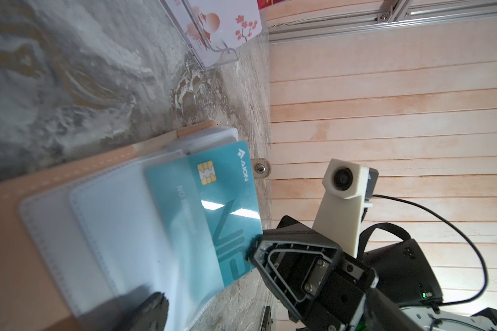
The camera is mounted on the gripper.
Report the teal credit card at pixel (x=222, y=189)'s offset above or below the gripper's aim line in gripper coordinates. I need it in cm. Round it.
3 centimeters up
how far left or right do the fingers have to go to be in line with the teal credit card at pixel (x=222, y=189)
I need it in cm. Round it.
2 centimeters left
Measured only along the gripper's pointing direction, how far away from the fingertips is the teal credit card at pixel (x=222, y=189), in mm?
approximately 42 millimeters
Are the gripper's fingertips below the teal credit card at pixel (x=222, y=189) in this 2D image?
yes
